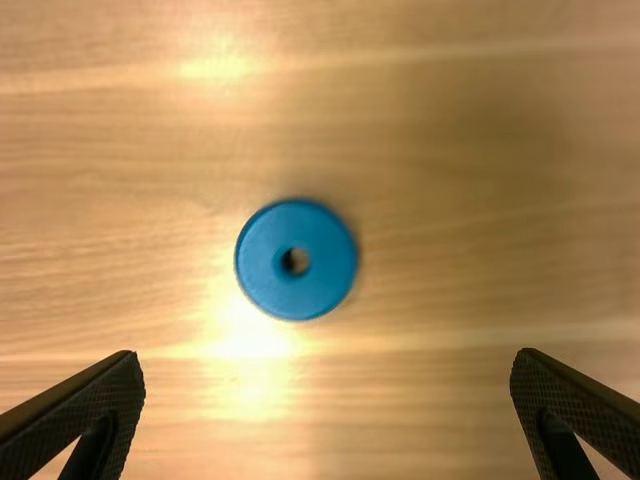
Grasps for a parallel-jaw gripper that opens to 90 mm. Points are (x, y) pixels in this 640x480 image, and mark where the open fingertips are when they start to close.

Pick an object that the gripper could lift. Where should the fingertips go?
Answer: [[228, 219], [364, 297]]

